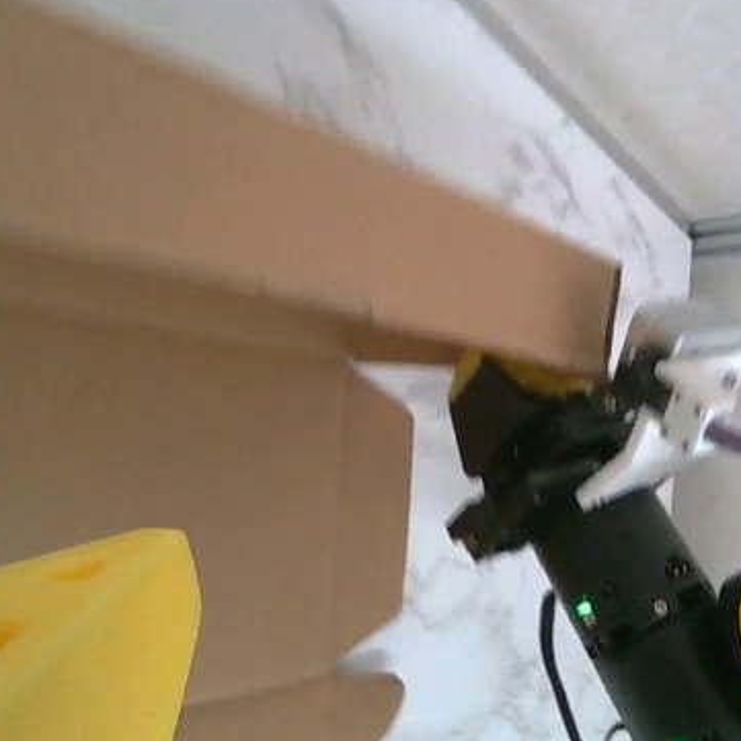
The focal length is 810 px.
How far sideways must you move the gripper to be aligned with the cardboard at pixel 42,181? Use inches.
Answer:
4 in left
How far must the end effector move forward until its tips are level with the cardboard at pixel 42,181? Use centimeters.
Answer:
9 cm
